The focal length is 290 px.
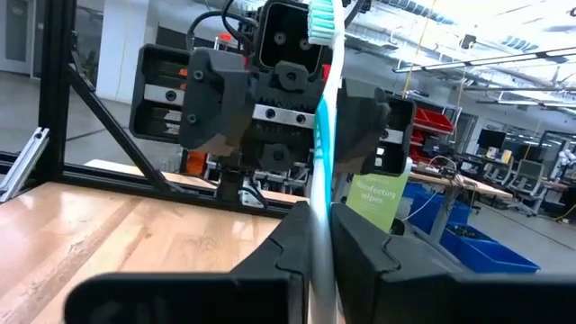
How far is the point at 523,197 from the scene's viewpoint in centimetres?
482.0

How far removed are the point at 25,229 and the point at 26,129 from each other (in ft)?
11.452

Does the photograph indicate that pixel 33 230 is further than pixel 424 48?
No

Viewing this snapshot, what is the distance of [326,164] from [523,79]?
6.426m

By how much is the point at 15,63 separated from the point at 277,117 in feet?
19.680

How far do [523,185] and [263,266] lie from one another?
20.373 feet

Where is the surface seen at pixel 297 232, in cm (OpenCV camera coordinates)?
(0.2, 1.8, 7.9)

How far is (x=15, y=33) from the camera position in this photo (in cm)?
423.1

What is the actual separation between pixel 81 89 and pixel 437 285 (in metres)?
0.684

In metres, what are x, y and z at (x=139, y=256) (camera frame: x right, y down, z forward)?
(-0.221, 0.136, 0.427)

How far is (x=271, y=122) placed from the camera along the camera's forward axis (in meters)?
0.191

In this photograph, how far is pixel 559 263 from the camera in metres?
2.969

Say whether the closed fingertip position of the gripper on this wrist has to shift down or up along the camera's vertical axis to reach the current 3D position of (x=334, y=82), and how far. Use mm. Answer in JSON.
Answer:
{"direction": "up", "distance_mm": 51}

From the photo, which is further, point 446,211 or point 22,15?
point 22,15

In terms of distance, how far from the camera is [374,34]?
191.52 inches

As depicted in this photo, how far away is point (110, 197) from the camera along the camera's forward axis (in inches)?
22.72

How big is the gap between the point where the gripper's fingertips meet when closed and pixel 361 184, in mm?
516

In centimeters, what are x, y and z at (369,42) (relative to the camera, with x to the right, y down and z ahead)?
(134.6, -204.6, 490.4)

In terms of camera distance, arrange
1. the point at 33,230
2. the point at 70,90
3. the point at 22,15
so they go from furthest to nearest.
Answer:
the point at 22,15
the point at 70,90
the point at 33,230

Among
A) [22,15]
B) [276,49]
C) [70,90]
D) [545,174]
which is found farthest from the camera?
[545,174]

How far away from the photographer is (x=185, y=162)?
2567 millimetres

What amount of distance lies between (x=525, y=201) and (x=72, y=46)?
6.195 metres

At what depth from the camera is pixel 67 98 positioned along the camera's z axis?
555mm

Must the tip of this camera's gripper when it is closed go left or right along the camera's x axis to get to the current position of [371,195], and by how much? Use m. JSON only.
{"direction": "right", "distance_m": 0.156}

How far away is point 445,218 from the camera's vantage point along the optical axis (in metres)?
2.844

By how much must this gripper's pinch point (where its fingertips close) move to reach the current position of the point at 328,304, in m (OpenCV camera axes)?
(0.001, 0.022, -0.025)

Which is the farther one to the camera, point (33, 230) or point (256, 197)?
point (256, 197)
